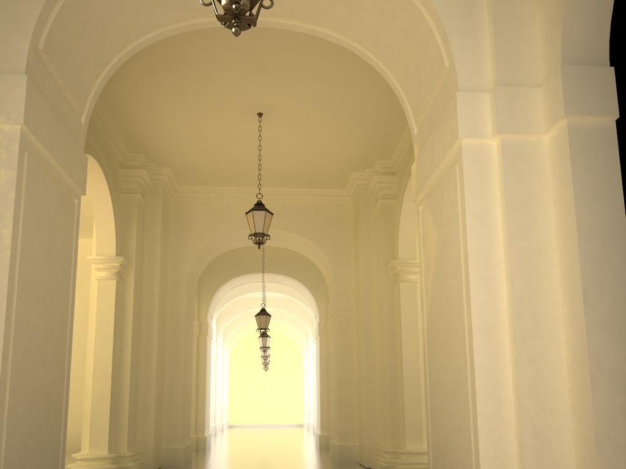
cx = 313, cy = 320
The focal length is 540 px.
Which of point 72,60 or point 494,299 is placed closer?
point 494,299

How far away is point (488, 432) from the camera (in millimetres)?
4177

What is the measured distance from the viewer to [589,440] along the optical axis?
3.91 metres

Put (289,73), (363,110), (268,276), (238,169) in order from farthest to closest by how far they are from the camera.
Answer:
(268,276)
(238,169)
(363,110)
(289,73)

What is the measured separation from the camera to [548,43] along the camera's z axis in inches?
177

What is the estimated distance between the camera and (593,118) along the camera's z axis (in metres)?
4.21

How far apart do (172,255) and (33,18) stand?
8.51m

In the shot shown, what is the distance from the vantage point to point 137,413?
11.1m

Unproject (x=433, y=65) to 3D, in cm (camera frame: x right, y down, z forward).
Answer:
(115, -243, 512)

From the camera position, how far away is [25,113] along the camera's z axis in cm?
427

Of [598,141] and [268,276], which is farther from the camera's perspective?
[268,276]

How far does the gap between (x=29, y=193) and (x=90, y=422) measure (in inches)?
261

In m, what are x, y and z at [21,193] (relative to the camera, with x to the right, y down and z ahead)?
(-2.35, -1.02, 4.32)

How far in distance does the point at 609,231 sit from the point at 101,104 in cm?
855

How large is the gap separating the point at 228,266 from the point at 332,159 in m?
6.93

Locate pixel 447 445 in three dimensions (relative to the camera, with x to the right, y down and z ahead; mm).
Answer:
(1227, 1150, 4895)

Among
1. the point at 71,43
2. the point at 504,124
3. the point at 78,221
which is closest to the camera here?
the point at 504,124

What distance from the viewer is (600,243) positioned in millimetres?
4069

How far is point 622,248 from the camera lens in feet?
13.4

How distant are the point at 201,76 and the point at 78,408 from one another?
11.6 m

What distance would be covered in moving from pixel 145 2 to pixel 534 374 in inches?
202

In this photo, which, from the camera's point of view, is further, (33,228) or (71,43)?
(71,43)

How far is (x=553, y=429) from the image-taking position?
4.12 metres
